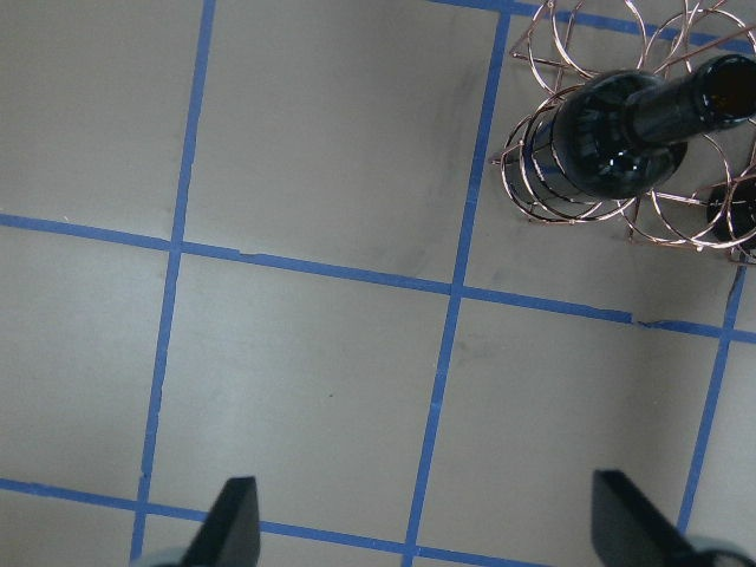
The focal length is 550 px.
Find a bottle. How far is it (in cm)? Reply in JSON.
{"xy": [607, 144], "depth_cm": 29.0}
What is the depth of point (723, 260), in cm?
46.7
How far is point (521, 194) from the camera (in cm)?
43.7
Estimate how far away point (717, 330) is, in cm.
47.2
